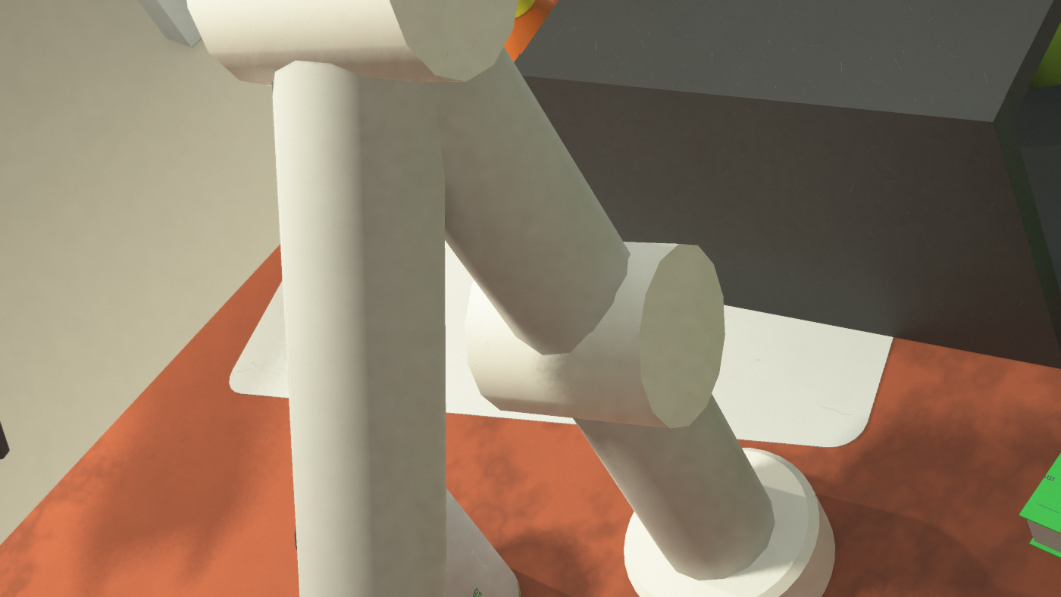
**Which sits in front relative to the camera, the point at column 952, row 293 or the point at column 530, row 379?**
The point at column 530, row 379

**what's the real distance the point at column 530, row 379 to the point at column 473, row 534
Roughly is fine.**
Around 17 centimeters

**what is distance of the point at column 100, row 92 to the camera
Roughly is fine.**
Around 287 centimeters

